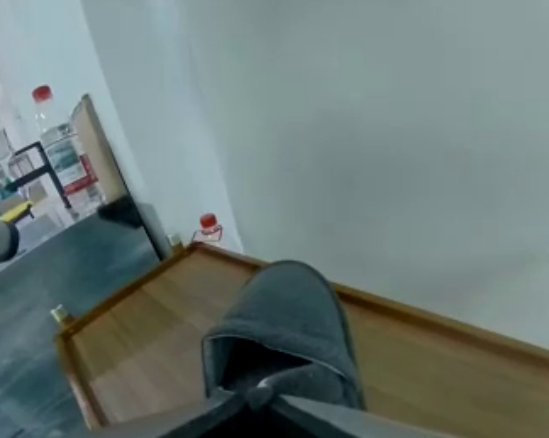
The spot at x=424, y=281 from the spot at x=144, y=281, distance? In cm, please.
47.0 cm
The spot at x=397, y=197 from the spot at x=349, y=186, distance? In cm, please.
7.4 cm
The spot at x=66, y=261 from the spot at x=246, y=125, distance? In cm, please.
37.9 cm
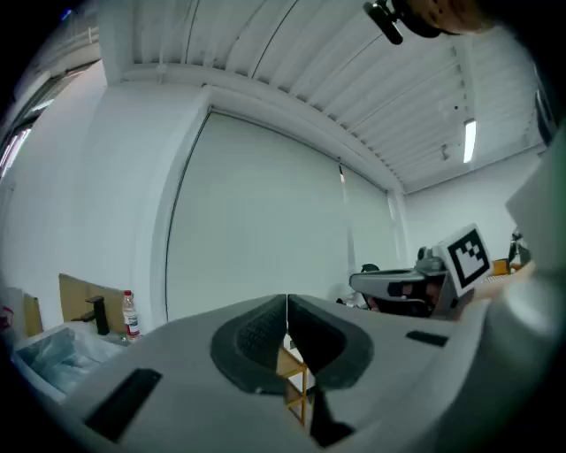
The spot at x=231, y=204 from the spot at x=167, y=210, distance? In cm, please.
42.7 cm
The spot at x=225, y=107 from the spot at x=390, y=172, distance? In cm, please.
333.9 cm
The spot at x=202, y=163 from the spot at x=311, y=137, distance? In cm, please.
138.1 cm
